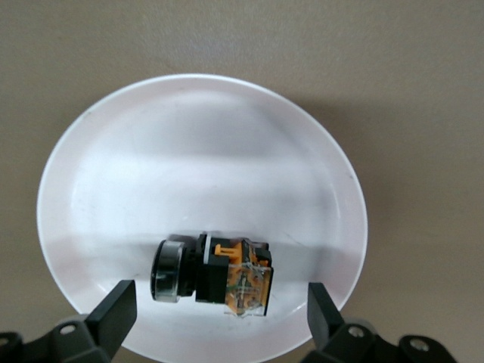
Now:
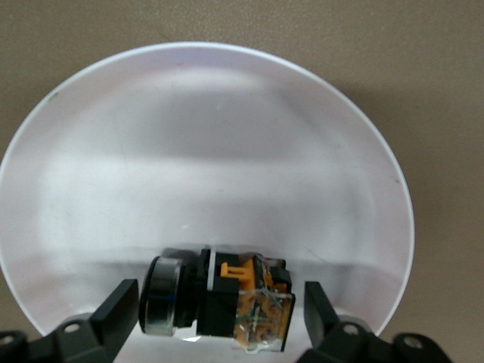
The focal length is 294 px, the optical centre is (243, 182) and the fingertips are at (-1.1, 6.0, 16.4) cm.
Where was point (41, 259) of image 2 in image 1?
[70, 242]
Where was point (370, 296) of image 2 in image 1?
[337, 272]
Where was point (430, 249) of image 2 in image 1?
[387, 234]
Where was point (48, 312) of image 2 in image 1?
[74, 285]
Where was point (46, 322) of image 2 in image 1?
[73, 292]
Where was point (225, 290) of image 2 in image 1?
[217, 264]
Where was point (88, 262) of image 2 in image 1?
[107, 245]
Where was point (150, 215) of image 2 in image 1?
[158, 206]
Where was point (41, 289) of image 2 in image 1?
[70, 266]
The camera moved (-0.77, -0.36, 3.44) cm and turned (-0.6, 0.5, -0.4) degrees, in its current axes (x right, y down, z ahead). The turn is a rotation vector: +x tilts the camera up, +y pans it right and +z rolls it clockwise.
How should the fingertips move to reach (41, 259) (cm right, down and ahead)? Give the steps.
In image 1: (70, 242)
Lens distortion: small
Without the rotation = (70, 242) rotated by (0.6, -0.5, 0.4) degrees = (66, 238)
Disparity in x = 66 - 41 = 25 px
Pixels from centre = 66 - 243 = -177 px
Depth = (focal length * move right - pixels from centre * move ahead) / disparity = (294 * (-0.77) - (-177) * 3.44) / 25 = (-226.38 - (-608.88)) / 25 = 382.5 / 25 = 15.3 cm
Right of the camera: about -10.7 cm
Down from the camera: about 4.0 cm
Offset = (right, down, depth) - fingertips = (-10.7, 4.0, 15.3) - (-1.1, 6.0, 16.4) = (-9.6, -2.0, -1.1) cm
Between the fingers? no
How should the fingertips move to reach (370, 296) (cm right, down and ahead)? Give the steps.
In image 1: (337, 272)
Lens distortion: small
Without the rotation = (337, 272) rotated by (0.6, -0.5, 0.4) degrees = (333, 269)
Disparity in x = 333 - 370 = -37 px
Pixels from centre = 333 - 243 = 90 px
Depth = (focal length * move right - pixels from centre * move ahead) / disparity = (294 * (-0.77) - 90 * 3.44) / (-37) = (-226.38 - 309.6) / (-37) = -535.98 / (-37) = 14.5 cm
Right of the camera = (x - centre x) * depth / focal length = (370 - 243) * 14.5 / 294 = 6.3 cm
Down from the camera = (y - centre y) * depth / focal length = (296 - 182) * 14.5 / 294 = 5.6 cm
Offset = (right, down, depth) - fingertips = (6.3, 5.6, 14.5) - (-1.1, 6.0, 16.4) = (7.4, -0.4, -1.9) cm
Between the fingers? no
